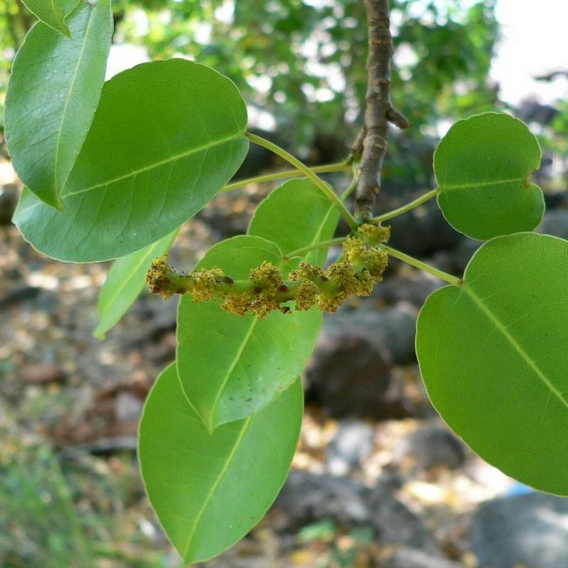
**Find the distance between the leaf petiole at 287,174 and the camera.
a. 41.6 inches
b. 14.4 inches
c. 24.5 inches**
b

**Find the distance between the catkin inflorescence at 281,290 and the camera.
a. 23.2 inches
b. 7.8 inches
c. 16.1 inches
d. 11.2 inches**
d

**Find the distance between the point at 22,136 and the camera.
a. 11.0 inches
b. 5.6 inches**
a

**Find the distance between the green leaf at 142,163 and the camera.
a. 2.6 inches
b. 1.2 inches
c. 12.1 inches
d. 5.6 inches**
c

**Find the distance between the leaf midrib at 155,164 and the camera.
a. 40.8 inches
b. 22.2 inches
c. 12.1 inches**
c

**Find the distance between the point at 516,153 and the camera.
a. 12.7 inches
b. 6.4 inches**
a

